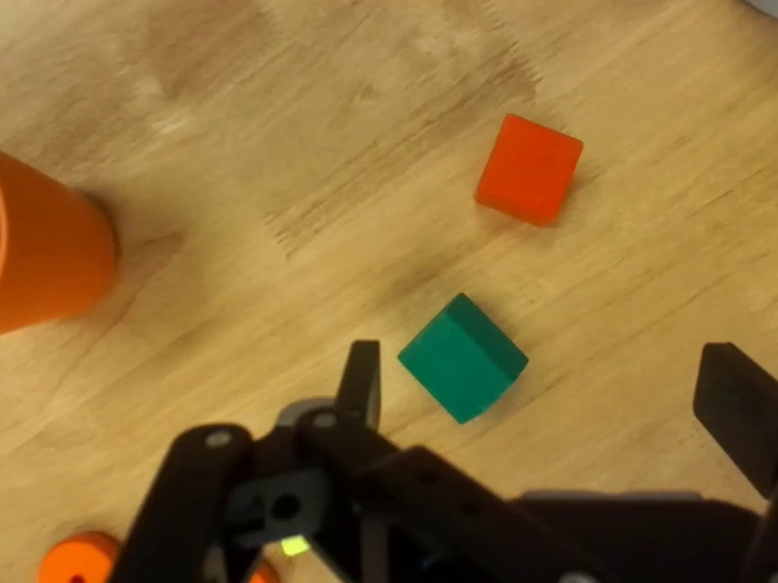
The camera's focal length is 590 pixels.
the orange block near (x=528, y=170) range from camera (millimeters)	230
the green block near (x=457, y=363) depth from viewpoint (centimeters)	22.3
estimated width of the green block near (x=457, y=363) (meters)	0.038
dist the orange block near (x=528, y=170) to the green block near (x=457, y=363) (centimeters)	7.9
